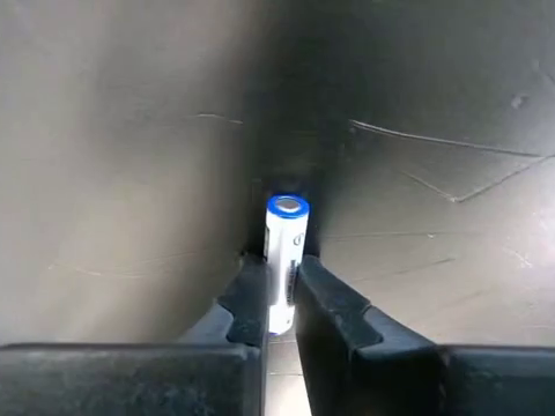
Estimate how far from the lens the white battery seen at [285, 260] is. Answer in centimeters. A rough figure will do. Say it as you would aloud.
ten centimetres
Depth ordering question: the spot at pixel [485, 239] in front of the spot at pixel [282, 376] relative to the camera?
yes
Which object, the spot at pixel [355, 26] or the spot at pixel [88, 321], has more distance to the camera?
the spot at pixel [88, 321]
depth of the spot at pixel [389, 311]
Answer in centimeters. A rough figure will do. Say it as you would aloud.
eleven centimetres
